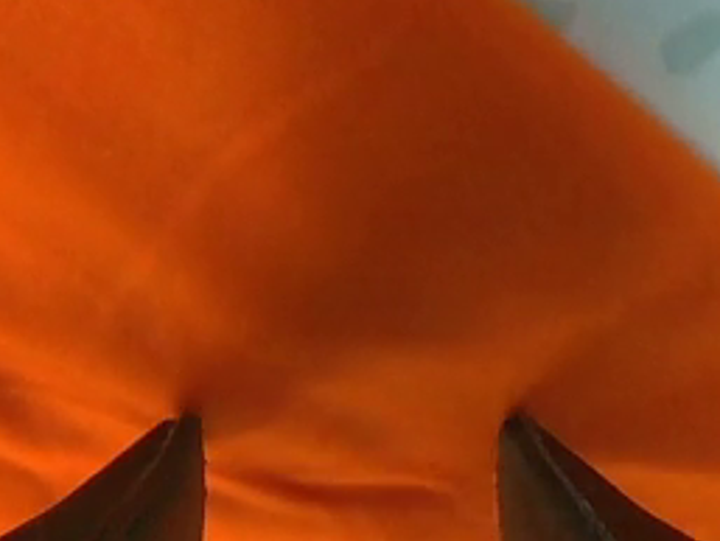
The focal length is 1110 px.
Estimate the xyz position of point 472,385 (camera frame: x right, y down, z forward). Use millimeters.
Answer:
(14, 15, 139)

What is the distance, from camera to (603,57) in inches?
4.29

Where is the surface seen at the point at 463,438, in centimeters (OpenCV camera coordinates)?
(1.4, 2.3, 14.8)

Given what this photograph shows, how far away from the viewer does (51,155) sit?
11.8 centimetres

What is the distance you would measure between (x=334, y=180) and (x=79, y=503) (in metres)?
0.042

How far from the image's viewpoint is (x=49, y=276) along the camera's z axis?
13.1cm

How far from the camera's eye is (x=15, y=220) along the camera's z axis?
0.125 metres

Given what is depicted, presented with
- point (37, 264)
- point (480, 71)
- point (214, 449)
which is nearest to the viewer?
point (480, 71)

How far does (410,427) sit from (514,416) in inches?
0.55

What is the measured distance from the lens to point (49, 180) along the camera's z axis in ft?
0.397

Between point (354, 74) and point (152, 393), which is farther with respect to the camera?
point (152, 393)

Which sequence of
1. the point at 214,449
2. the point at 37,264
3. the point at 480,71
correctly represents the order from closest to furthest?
1. the point at 480,71
2. the point at 37,264
3. the point at 214,449

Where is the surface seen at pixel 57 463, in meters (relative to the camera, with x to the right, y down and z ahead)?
(-0.044, 0.028, 0.158)

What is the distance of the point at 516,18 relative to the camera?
0.105 meters

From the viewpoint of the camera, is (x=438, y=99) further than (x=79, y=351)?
No

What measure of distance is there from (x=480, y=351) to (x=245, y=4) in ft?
0.172

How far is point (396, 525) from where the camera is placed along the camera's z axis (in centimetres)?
16.0

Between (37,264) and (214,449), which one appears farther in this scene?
(214,449)

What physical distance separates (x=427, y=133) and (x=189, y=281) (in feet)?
0.116

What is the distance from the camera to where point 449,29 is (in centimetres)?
10.5

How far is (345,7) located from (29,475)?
0.093 metres

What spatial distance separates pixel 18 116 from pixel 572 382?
0.073 metres

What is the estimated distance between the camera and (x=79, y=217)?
0.124 m
